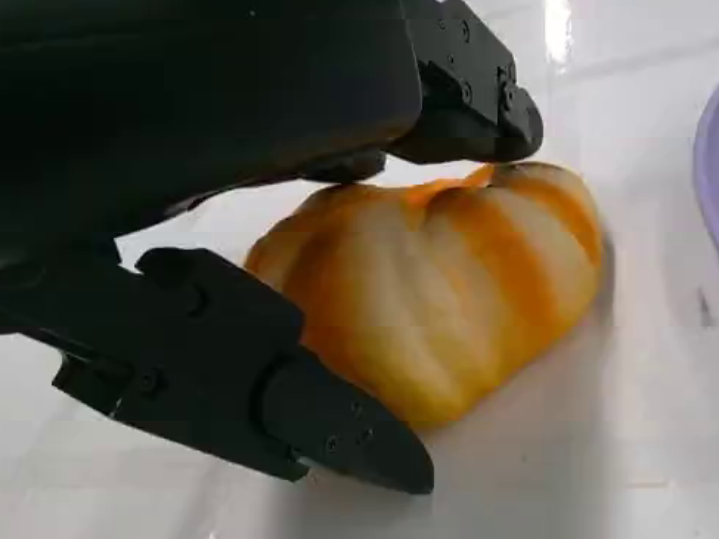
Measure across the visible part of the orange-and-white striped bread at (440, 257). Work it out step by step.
Actual size ~ 5.7 cm
Opposite edges: (385, 186), (524, 366)
Size in the image = sqrt((524 - 385)**2 + (366 - 186)**2) = 227 px
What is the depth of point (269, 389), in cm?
9.5
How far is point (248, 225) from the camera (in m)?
0.258
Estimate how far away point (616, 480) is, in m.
0.127
